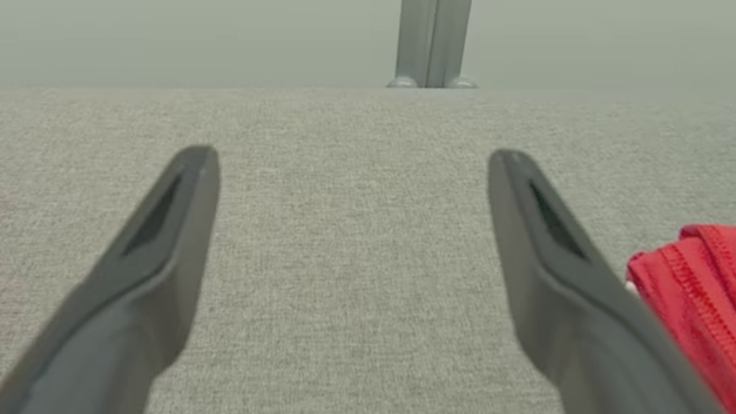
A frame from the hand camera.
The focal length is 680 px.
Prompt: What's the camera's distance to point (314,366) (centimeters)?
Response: around 24.7cm

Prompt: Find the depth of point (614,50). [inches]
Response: around 30.8in

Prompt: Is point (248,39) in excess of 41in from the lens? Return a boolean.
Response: false

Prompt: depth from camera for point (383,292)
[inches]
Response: around 10.9in

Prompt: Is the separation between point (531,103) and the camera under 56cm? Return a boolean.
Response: true

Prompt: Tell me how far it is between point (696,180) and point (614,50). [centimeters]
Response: around 46.3cm

